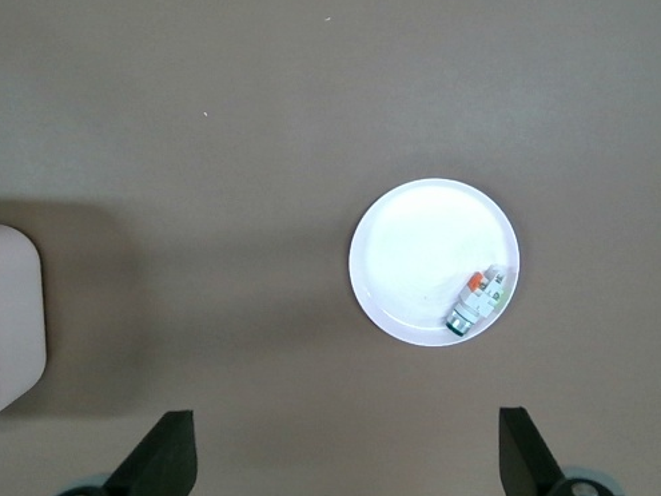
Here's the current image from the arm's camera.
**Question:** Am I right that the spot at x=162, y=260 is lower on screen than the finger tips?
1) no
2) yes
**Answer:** 1

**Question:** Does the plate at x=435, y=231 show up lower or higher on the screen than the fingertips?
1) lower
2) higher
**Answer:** 2

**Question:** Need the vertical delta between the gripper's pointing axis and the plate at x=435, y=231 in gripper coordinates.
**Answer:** up by 1.1 centimetres

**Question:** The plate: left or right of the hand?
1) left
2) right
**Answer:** 2

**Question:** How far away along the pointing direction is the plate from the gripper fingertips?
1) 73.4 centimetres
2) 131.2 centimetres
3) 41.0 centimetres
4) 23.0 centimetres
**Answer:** 3

